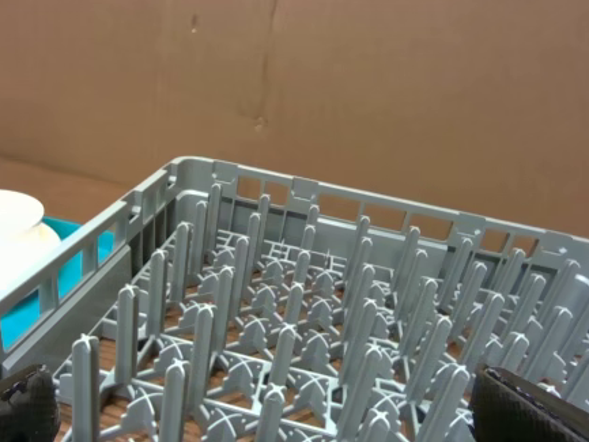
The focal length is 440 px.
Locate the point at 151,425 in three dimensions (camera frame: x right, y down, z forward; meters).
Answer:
(-0.089, 0.127, 0.267)

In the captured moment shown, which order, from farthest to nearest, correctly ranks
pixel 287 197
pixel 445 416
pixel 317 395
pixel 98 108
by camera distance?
pixel 98 108
pixel 287 197
pixel 317 395
pixel 445 416

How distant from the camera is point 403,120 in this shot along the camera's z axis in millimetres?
549

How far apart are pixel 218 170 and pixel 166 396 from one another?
1.038 feet

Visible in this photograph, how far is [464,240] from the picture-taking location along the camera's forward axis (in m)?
0.483

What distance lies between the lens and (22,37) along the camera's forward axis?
598 mm

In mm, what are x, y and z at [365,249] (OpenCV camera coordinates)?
(76, 31, 486)

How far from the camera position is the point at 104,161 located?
640 millimetres

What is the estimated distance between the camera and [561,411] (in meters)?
0.073

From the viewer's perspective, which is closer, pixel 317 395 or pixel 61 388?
pixel 61 388

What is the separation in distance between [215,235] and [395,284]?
20.6cm

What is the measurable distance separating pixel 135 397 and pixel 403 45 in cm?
46.1

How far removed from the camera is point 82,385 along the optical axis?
22.7 centimetres

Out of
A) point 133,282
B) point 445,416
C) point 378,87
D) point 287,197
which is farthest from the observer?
point 378,87

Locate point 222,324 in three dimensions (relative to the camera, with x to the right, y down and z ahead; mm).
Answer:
(-57, 81, 340)

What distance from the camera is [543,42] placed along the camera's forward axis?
49.8cm

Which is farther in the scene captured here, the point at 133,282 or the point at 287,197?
the point at 287,197

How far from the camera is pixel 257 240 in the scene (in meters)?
0.485

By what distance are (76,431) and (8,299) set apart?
8.5 centimetres

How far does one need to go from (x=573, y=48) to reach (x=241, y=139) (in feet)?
1.283

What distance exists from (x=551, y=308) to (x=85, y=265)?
0.470 m

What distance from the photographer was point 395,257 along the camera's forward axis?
1.657ft

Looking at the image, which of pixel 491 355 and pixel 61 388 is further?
pixel 491 355
